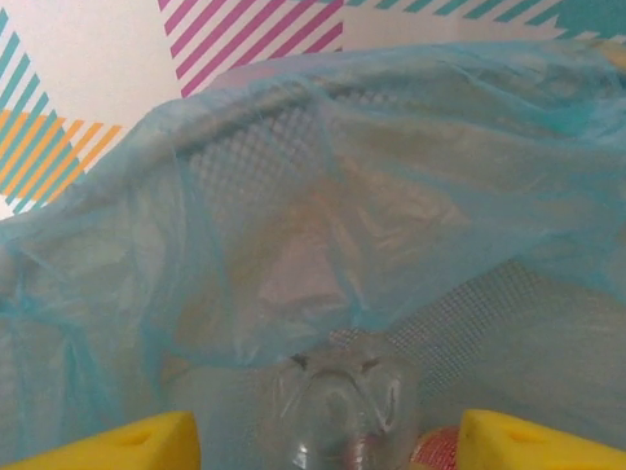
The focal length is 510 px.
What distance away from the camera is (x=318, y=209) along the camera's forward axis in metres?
0.130

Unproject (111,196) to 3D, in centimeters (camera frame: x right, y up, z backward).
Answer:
(-4.1, 0.8, -10.3)

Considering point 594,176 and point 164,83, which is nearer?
point 594,176

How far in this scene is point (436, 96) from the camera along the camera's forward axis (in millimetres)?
133

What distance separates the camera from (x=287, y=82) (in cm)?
12.7

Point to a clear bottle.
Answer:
(342,433)

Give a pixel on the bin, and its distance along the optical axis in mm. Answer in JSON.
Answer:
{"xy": [468, 180], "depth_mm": 134}

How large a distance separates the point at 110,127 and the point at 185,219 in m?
0.230

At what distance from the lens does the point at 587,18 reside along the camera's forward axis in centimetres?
20.1

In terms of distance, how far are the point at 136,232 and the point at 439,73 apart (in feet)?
0.282

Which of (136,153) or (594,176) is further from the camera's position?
(594,176)

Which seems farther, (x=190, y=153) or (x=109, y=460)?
(x=190, y=153)

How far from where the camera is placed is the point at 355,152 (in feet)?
0.425

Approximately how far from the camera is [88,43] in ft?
0.869

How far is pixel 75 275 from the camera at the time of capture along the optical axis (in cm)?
9.6

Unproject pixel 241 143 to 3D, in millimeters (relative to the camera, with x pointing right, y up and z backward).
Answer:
(-17, 22, -122)

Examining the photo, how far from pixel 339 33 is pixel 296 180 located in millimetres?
129

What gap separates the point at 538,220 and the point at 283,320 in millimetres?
74

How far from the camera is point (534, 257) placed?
14.7cm
